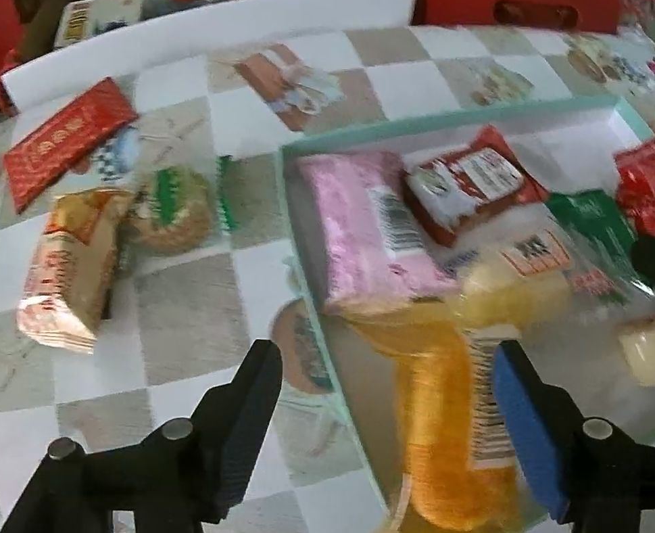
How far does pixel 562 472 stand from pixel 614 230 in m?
0.198

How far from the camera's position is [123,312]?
0.703 feet

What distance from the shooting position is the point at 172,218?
0.216 metres

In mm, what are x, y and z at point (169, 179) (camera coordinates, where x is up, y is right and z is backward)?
(49, -94, -229)

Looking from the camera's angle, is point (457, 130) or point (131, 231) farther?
point (457, 130)

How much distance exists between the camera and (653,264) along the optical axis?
13.7 cm

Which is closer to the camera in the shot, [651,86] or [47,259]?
[47,259]

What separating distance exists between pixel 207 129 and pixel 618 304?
291 millimetres

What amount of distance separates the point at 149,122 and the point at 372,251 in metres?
0.199

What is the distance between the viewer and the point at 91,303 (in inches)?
7.57

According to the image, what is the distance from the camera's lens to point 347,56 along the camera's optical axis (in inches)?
11.93

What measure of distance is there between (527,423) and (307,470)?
0.126 m

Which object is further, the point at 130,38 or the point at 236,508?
the point at 130,38

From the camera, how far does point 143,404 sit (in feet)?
0.630

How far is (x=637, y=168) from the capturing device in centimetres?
19.6

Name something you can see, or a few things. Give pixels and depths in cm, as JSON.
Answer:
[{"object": "orange pack", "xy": [447, 427], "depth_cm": 13.6}]

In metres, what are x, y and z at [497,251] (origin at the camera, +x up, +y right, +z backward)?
(0.006, 0.076, -0.177)

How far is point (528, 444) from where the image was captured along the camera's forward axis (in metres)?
0.082
